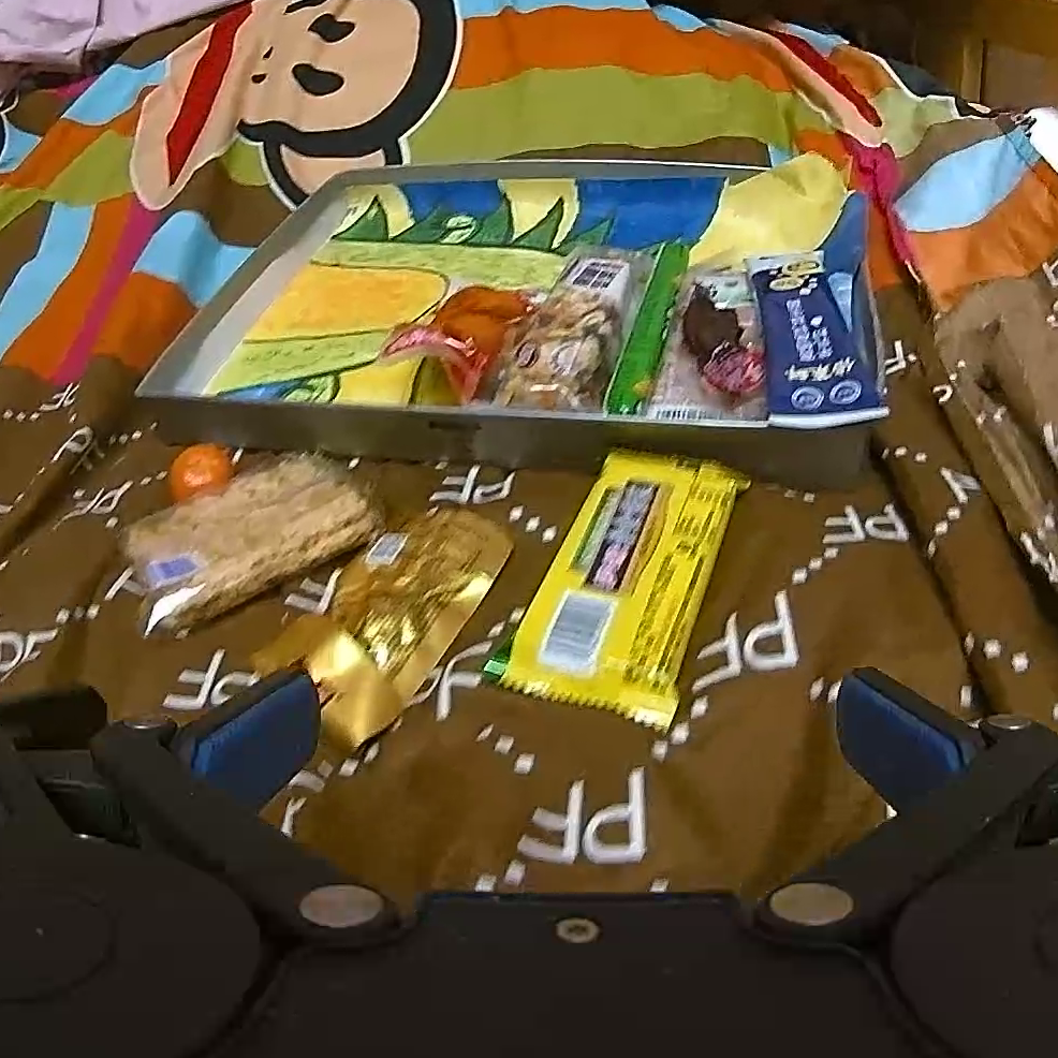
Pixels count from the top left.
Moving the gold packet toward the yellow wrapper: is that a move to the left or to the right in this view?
right

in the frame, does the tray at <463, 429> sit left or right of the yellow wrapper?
left

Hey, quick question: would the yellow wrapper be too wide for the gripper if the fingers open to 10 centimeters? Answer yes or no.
no

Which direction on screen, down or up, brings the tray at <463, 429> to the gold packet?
down

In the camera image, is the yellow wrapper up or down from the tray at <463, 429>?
down

